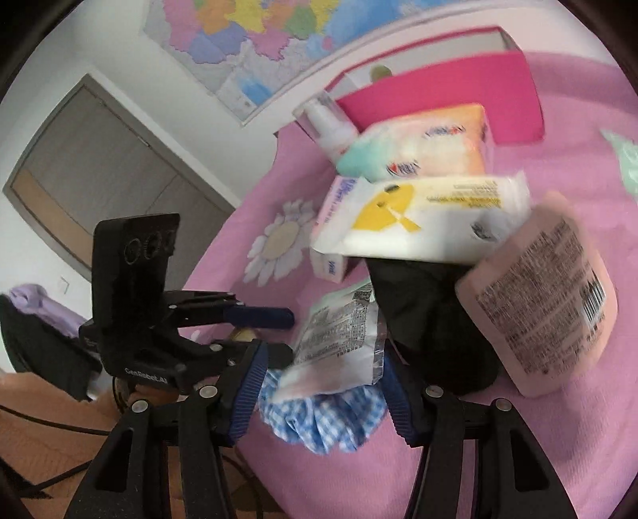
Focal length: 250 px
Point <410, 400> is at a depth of 0.071 m.
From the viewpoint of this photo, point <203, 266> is 0.452 m away.
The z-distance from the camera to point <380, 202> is 0.151 m.
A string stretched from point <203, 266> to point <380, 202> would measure 0.407 m.
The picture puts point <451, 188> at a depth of 0.127 m.
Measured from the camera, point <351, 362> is 0.115 m away.
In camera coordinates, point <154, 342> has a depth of 0.134 m.
